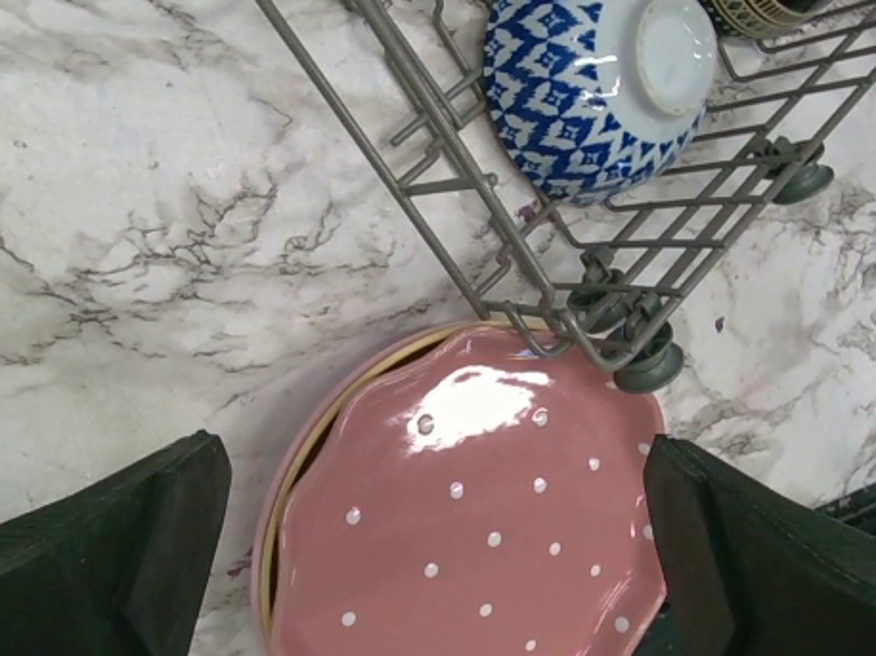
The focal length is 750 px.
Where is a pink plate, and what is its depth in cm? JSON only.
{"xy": [469, 591], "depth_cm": 32.7}
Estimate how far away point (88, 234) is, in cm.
25.9
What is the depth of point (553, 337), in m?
0.31
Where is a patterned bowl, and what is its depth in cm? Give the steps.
Location: (601, 44)
Edge pixels: (492, 115), (703, 9)
Size in the image = sqrt((703 - 492)**2 + (115 - 9)**2) = 236 px
Real size ~ 9.7 cm
Depth = focal length * real size / size in the image = 750 * 9.7 / 236 = 30.8 cm
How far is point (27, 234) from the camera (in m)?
0.25
